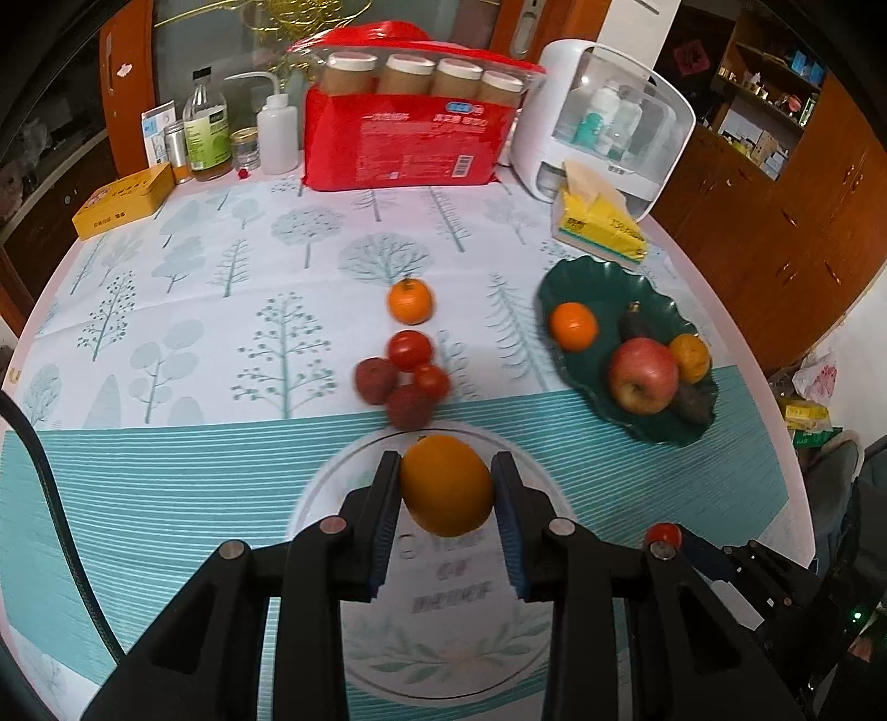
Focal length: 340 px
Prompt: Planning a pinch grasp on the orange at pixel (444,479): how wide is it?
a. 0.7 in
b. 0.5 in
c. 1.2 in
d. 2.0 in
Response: c. 1.2 in

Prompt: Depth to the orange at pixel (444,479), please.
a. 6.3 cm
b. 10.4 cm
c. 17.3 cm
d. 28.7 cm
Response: b. 10.4 cm

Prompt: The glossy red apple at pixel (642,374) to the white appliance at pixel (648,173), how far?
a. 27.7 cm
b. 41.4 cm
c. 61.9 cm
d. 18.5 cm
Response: b. 41.4 cm

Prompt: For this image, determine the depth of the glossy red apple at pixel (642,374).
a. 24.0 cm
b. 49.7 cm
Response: a. 24.0 cm

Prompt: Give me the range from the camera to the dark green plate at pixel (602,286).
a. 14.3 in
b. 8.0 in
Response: a. 14.3 in

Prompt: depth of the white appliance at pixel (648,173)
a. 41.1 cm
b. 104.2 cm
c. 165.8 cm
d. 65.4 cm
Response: a. 41.1 cm

